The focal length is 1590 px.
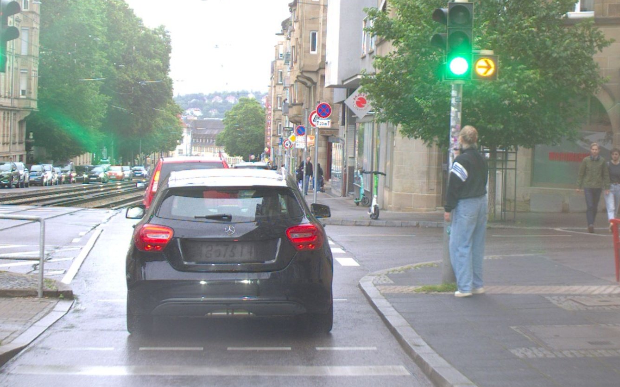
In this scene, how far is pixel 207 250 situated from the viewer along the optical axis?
12.6 m

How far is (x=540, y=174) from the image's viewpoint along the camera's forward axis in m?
41.9

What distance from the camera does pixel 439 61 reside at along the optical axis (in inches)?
1387

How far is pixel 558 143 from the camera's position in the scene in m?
35.6

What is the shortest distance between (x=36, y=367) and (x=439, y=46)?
79.6 feet

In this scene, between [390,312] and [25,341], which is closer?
[25,341]

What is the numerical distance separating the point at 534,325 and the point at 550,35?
22481 millimetres

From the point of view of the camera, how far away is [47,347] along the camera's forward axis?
12797 millimetres

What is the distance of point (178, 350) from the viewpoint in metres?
12.6

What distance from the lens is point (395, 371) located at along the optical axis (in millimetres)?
11532

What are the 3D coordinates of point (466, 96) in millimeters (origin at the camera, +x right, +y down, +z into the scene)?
(3376, -2082, 34398)

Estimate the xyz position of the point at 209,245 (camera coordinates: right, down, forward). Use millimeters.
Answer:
(-820, 418, 12877)

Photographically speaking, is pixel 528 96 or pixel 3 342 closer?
pixel 3 342

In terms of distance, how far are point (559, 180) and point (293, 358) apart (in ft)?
98.3

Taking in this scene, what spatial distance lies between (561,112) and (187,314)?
23.9 metres

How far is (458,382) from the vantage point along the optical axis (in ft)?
33.4

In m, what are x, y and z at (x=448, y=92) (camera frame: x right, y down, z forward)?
(3.05, -2.21, 35.02)

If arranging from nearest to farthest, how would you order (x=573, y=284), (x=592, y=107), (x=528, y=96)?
1. (x=573, y=284)
2. (x=528, y=96)
3. (x=592, y=107)

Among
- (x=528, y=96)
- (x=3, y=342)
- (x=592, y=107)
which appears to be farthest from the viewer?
(x=592, y=107)

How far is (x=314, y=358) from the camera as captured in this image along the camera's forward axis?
12.3 meters

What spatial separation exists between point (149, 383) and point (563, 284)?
781 centimetres

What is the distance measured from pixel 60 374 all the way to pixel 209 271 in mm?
2025

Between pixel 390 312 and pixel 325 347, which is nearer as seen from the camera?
pixel 325 347
